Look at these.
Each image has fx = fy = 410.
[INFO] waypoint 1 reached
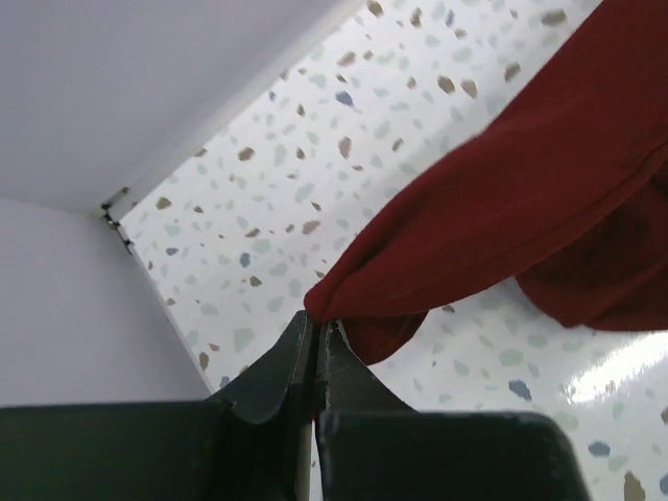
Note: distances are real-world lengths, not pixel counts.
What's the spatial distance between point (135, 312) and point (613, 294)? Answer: Around 0.463 m.
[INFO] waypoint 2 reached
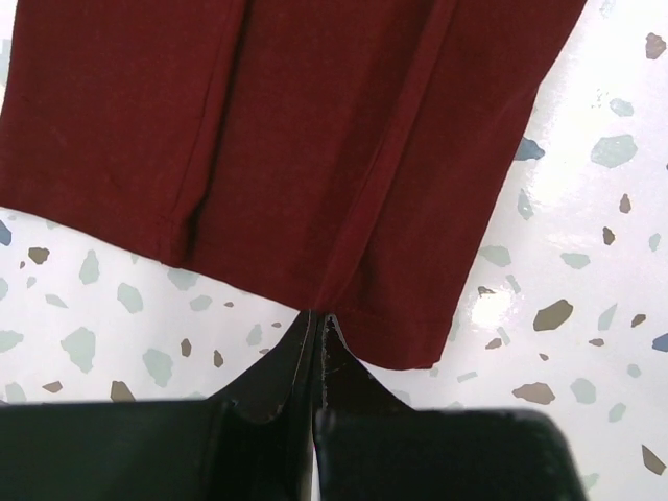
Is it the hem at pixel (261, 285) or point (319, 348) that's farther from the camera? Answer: The hem at pixel (261, 285) lies farther out.
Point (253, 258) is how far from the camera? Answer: I'd estimate 0.220 m.
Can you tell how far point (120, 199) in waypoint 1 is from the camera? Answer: 0.511 m, roughly.
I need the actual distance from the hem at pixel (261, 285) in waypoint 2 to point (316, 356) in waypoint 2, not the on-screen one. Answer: About 0.128 m, straight-line.
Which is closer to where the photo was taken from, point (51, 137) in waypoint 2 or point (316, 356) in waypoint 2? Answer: Point (316, 356) in waypoint 2 is closest.
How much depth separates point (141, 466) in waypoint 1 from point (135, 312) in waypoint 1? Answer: About 0.419 m.
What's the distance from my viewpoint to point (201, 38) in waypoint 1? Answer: Roughly 0.399 m.
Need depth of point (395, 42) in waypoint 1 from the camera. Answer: Somewhere near 0.420 m.
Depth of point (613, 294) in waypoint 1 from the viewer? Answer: It's roughly 0.315 m from the lens.
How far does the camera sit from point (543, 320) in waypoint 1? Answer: 0.354 m.
